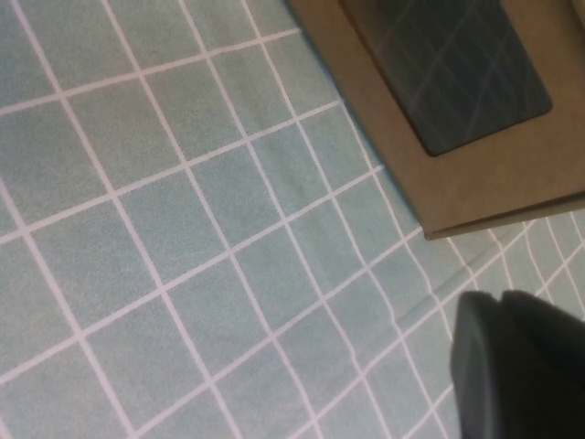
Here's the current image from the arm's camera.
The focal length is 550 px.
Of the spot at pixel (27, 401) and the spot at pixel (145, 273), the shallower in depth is the spot at pixel (27, 401).
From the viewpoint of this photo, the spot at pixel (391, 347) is 31.7 centimeters away.
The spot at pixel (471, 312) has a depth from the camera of 10.2 centimeters.
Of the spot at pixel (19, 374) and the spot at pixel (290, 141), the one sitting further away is the spot at pixel (290, 141).
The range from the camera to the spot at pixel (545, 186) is 28.1 centimeters.
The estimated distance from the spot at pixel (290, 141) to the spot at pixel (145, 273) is 11.2 centimeters.
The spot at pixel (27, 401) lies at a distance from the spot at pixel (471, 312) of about 17.6 centimeters.
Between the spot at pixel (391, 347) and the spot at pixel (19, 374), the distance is 19.4 centimeters.
